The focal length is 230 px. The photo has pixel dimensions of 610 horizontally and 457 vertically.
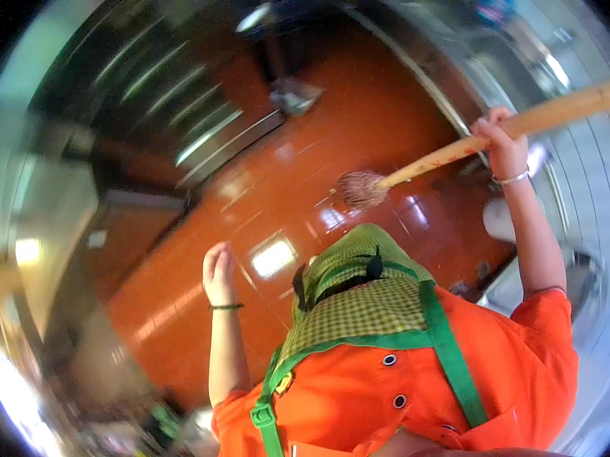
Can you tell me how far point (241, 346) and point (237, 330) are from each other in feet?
0.104

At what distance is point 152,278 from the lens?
1305 mm

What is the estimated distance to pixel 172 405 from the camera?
4.343ft

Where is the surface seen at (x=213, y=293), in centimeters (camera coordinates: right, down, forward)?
(-16.1, 11.2, 37.4)

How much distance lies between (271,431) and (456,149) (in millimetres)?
443

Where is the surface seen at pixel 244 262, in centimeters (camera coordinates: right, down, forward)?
(-36.4, 20.4, 136.8)

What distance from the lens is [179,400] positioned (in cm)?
129.0

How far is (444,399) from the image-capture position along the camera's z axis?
0.385 ft

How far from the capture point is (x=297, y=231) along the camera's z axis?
1.682m

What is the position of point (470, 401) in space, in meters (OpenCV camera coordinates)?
(0.128, 0.136, 0.109)

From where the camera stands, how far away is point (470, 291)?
118.9 cm

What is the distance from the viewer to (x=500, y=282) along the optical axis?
0.994 m

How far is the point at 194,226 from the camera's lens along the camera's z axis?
1.312 metres

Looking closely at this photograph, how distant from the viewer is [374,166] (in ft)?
5.841
